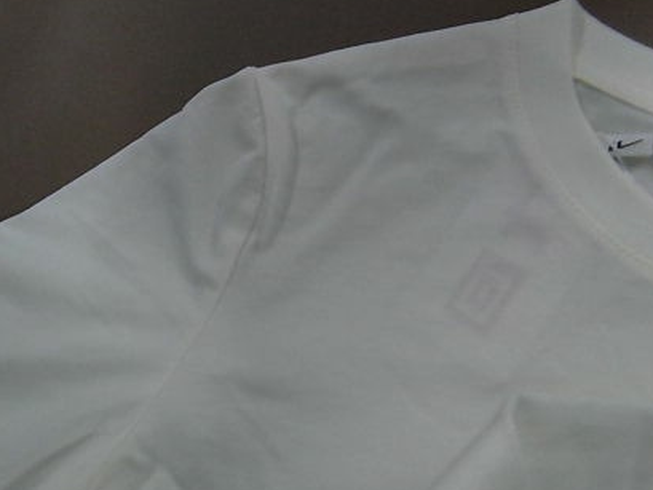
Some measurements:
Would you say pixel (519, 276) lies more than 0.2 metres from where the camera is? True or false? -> True
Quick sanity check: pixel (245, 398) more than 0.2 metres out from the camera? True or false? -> True
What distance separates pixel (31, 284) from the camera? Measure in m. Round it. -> ~0.31 metres
